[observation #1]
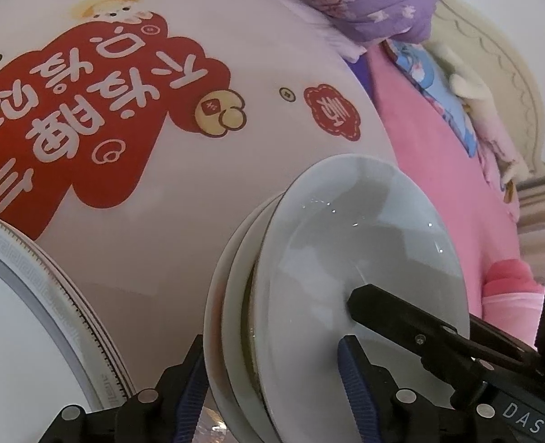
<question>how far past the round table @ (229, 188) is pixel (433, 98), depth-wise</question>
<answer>Pixel (433, 98) sits 75.9 cm further back.</answer>
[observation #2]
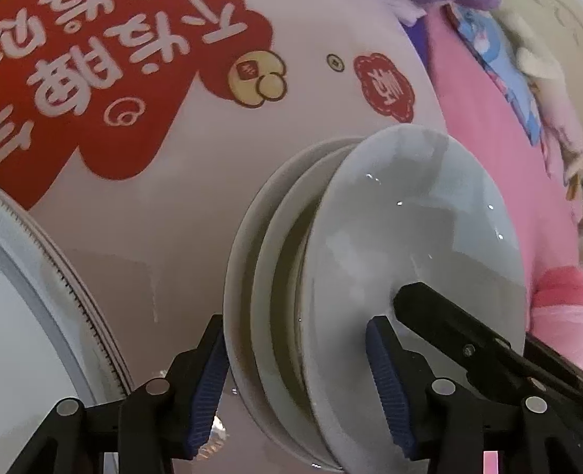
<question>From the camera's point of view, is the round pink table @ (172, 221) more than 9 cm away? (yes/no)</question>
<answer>yes</answer>
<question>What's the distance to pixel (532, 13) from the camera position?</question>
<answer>I'd estimate 85.2 cm.</answer>
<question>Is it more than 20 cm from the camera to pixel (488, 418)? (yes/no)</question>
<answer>no</answer>
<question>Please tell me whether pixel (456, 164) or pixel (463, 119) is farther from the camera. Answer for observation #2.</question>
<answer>It's pixel (463, 119).</answer>
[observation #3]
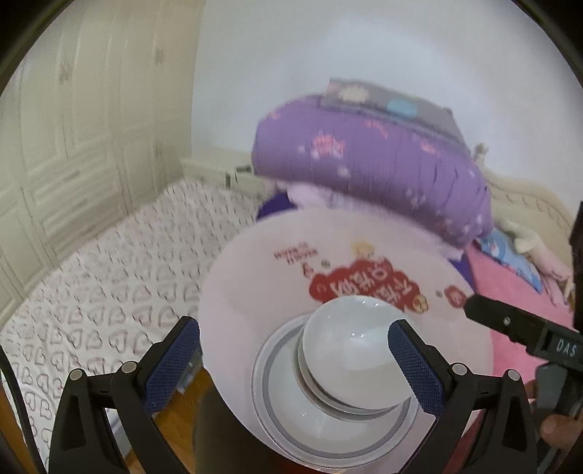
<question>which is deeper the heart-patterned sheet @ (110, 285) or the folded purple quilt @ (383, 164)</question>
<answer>The heart-patterned sheet, by depth.</answer>
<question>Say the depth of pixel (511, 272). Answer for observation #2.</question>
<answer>15.4 cm.</answer>
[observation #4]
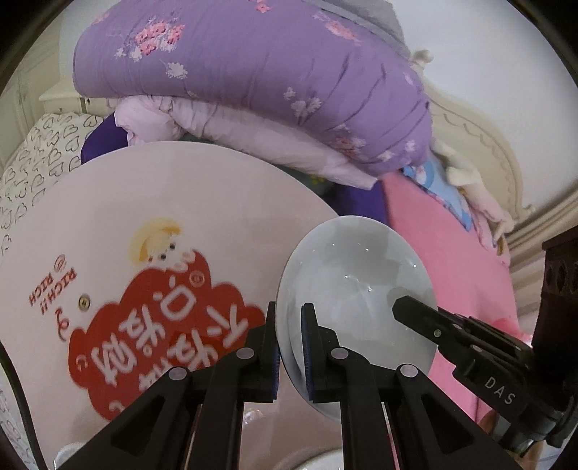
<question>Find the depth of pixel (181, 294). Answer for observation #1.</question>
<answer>Somewhere near 17.5 cm.</answer>
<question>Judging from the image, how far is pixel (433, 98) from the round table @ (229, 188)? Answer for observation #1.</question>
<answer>roughly 113.4 cm</answer>
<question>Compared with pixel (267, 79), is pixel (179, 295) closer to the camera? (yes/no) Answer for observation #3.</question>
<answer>yes</answer>
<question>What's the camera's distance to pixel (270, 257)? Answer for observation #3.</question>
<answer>I'd estimate 47.6 cm.</answer>
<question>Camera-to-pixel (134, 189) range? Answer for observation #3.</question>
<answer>141.5 cm.</answer>
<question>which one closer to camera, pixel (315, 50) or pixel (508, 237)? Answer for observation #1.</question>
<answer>That would be pixel (315, 50).</answer>
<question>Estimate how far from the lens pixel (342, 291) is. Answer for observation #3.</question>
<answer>About 43.2 cm.</answer>
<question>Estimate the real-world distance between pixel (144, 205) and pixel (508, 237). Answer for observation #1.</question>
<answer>Close to 189.1 cm.</answer>
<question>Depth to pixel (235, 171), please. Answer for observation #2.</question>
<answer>About 20.3 cm.</answer>
